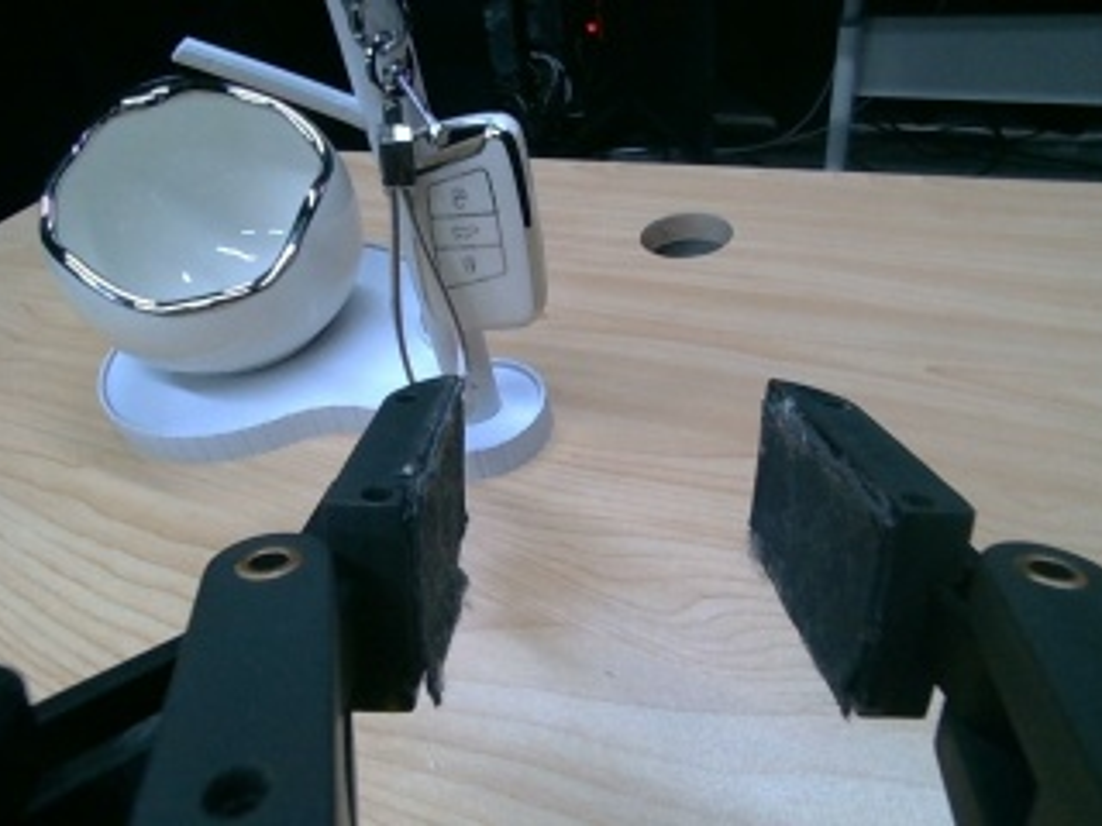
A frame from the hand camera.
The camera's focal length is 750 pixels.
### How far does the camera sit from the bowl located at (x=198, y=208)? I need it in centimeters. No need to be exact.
37

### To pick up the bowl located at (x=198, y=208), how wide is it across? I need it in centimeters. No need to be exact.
13

